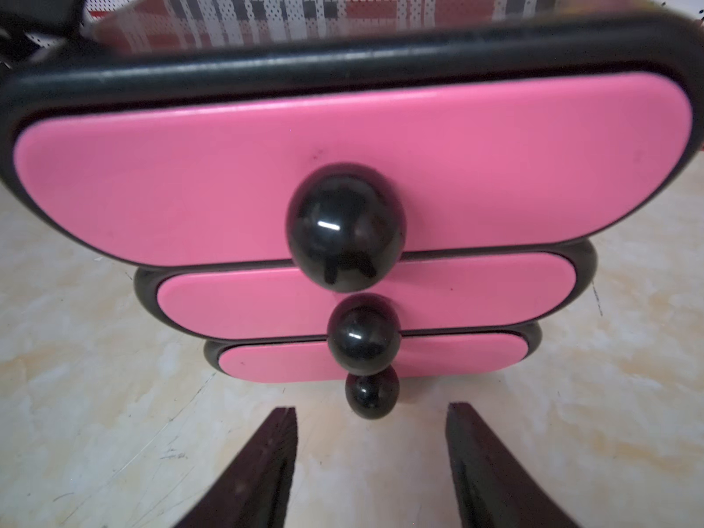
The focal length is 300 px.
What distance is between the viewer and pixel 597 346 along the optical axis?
20.2cm

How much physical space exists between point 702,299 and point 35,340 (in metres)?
0.533

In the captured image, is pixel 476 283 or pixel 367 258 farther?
pixel 476 283

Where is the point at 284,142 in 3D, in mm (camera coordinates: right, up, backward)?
(-16, 28, -74)

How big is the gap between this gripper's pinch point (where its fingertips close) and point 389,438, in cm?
10.4

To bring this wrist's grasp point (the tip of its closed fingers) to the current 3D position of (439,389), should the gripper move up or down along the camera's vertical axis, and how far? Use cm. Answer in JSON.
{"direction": "down", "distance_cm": 3.0}

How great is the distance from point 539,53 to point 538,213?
1.56 inches

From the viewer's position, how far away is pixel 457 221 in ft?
0.290

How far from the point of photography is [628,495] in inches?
6.07

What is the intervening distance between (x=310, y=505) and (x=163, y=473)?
3.71 inches

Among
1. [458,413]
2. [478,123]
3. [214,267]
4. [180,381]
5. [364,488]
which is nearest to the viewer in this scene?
[478,123]

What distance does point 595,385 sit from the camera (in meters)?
0.187

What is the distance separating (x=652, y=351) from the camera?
0.195 meters

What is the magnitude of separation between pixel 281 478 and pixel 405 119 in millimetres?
97

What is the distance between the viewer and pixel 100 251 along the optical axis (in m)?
0.100

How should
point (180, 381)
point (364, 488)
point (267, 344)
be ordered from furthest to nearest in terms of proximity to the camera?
point (180, 381)
point (364, 488)
point (267, 344)

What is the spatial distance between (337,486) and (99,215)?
0.559 feet

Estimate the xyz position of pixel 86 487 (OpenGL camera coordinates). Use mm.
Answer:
(-160, -126, -190)

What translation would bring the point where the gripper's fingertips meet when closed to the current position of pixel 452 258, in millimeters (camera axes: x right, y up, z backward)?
(30, 51, -9)

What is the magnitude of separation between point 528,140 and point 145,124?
0.303ft

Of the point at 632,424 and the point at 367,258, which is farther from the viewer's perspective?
the point at 632,424

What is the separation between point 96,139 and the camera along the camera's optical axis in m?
0.075

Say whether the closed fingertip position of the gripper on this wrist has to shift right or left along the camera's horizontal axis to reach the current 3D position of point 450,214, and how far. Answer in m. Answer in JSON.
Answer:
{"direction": "right", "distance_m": 0.024}

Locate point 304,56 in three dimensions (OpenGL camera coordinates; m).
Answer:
(-0.010, 0.043, -0.065)

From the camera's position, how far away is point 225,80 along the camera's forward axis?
2.66 inches

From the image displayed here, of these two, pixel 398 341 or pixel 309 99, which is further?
pixel 398 341

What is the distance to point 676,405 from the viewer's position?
6.89 inches
